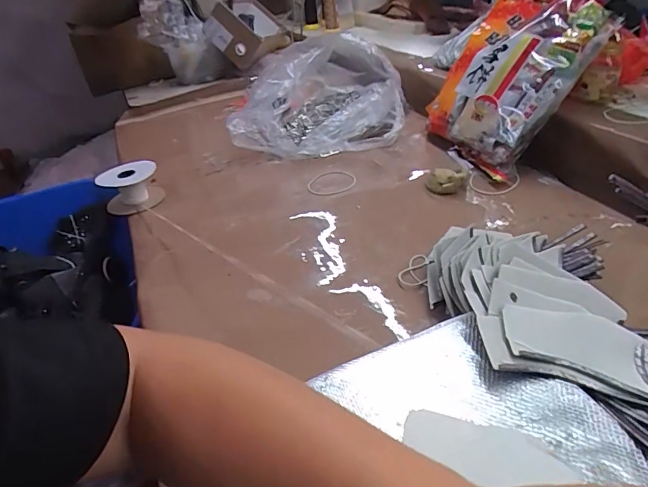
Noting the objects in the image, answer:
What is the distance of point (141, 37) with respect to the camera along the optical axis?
112.0cm

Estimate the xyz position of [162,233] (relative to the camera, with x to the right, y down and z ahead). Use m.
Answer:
(-0.231, -0.014, 0.635)

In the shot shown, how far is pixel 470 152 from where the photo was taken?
718mm

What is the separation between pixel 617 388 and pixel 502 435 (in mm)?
101

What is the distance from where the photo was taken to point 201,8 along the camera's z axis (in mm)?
1566

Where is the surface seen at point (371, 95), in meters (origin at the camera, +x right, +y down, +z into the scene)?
(0.094, -0.295, 0.886)

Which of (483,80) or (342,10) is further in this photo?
(342,10)

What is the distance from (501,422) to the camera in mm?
332

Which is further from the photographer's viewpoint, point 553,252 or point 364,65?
point 364,65

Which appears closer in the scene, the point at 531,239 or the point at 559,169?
the point at 531,239

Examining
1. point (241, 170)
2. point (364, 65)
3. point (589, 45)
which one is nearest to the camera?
point (589, 45)

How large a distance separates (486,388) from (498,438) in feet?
0.149

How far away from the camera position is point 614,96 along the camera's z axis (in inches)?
26.22

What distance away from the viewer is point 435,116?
76.4 centimetres

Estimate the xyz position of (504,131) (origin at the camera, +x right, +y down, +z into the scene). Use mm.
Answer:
(263, -163, 647)

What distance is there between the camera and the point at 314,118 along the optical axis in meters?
0.955

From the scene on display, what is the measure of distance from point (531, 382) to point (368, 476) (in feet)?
0.673

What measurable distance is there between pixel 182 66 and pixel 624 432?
1224mm

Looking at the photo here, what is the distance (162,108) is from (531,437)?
1.058 m

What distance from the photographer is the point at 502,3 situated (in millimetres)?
747

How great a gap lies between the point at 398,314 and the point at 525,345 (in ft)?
0.469

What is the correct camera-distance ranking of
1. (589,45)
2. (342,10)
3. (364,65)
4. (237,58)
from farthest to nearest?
(342,10) → (237,58) → (364,65) → (589,45)

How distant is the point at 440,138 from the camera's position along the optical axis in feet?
2.509
